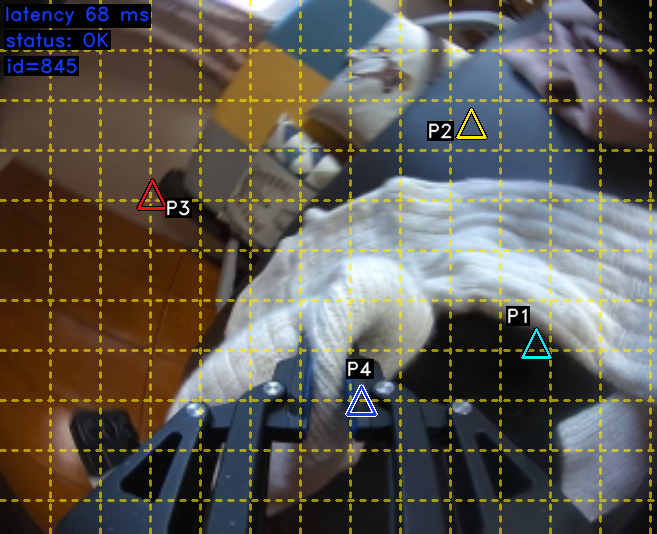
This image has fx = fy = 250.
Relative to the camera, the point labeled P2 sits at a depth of 203 millimetres.
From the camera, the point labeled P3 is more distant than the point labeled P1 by 1080 millimetres.
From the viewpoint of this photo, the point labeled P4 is 75 millimetres away.
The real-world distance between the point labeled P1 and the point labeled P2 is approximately 224 millimetres.
